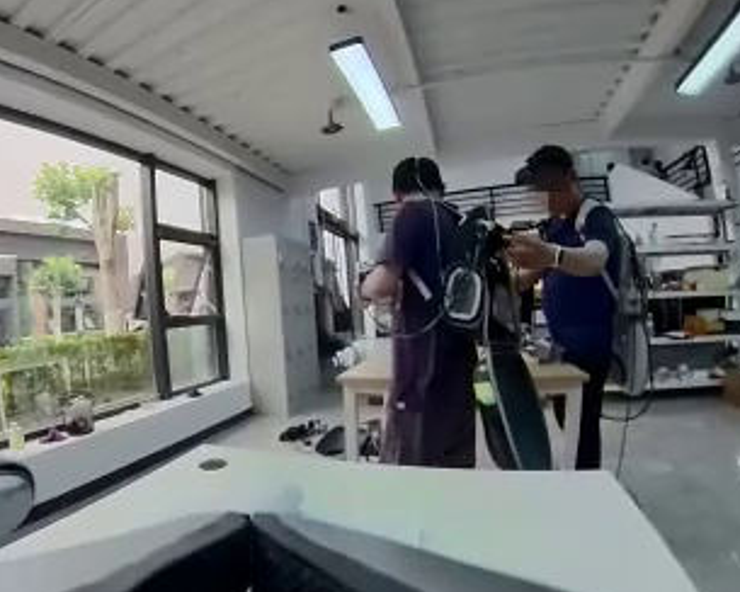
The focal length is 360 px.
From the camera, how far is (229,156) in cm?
341.7

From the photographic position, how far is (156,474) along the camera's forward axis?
55.1cm

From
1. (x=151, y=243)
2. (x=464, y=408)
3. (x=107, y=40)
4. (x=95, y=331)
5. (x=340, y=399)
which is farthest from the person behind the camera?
(x=340, y=399)

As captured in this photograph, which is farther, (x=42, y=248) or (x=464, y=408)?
(x=42, y=248)

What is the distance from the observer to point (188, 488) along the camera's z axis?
0.515m

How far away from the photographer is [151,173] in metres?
2.754

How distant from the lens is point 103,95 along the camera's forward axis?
75.62 inches

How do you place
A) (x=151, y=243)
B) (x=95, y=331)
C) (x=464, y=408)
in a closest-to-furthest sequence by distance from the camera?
(x=464, y=408), (x=95, y=331), (x=151, y=243)

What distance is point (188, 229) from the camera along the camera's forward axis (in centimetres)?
329.3

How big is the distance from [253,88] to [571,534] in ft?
10.591

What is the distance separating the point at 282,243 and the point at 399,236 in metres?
2.625

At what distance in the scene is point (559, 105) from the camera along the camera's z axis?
3.532 metres

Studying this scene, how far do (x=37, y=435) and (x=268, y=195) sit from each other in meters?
3.595

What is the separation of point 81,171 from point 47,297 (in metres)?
1.030

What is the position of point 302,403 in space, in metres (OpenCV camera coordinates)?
(-0.688, 1.149, 3.739)

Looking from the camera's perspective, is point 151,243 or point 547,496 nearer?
point 547,496

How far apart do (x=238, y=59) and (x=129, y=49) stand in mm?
762

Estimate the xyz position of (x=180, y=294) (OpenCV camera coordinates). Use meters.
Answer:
(-1.748, -0.036, 3.103)

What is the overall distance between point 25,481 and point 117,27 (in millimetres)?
2629

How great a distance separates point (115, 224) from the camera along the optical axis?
2422 millimetres

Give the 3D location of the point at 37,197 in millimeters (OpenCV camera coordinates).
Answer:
(-2144, -740, 1756)

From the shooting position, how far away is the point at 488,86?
3.155 meters

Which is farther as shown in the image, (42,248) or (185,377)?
(185,377)
